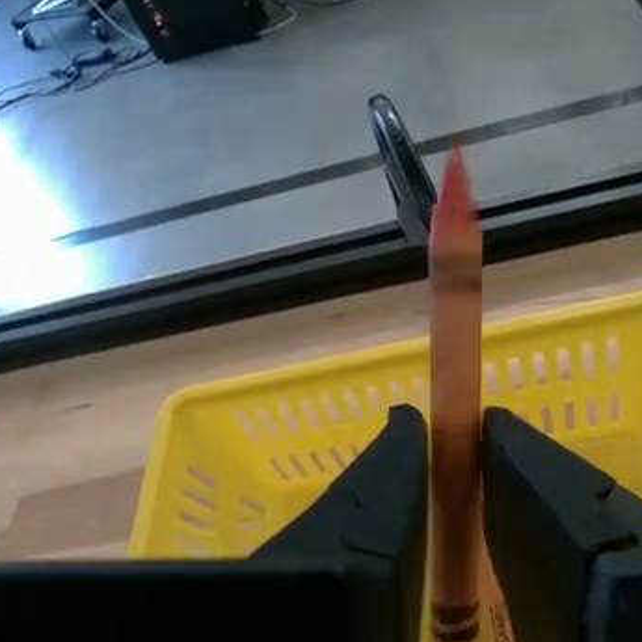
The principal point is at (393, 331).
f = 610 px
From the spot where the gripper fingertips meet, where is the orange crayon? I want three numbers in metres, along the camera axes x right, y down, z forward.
(-0.002, -0.027, -0.019)
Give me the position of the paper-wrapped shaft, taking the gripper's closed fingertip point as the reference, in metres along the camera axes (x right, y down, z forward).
(-0.003, -0.009, -0.016)
